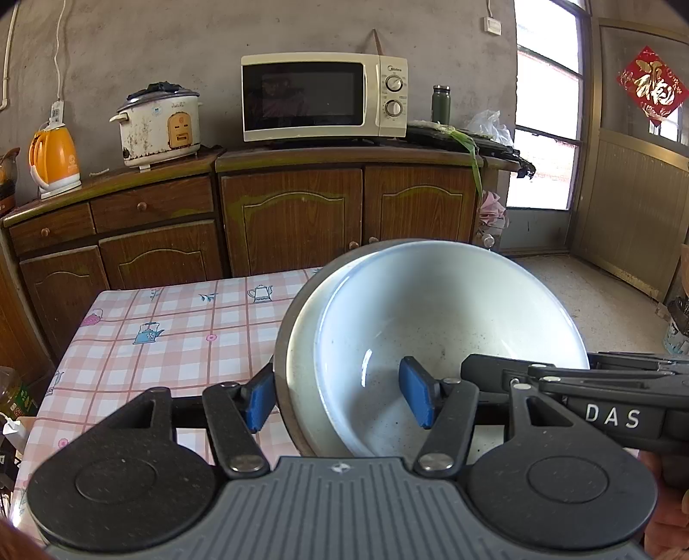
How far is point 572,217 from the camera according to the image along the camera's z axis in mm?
1816

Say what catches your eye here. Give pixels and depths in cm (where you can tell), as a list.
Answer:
- white rice cooker (157,125): 69.6 cm
- dark green flask (440,98): 91.2 cm
- pale blue-white bowl (448,319): 16.2 cm
- orange kettle (54,157)
- cream microwave (323,97): 72.4 cm
- wooden cabinet (293,216): 79.4 cm

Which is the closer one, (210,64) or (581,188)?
(210,64)

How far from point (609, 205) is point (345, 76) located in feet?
6.23

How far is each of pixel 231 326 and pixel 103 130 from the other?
1.07 metres

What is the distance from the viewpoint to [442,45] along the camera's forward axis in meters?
1.01

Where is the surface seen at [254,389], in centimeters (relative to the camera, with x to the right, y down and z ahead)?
(-3.0, 3.2, 10.3)

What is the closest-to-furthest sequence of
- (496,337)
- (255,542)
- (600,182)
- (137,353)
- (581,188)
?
(255,542) < (496,337) < (137,353) < (600,182) < (581,188)

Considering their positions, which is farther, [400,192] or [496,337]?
[400,192]

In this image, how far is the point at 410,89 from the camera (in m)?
1.10

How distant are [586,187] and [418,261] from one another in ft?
7.57

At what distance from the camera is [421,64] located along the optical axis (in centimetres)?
104.8

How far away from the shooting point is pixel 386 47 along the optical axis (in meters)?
0.99

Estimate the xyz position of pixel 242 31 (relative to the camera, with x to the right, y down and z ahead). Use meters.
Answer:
(-0.368, -0.966, 0.847)

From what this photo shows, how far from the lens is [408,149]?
80.8cm

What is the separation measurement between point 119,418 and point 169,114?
932 mm

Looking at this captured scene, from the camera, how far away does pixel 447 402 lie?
0.08 meters

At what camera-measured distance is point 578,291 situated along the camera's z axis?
1467 mm
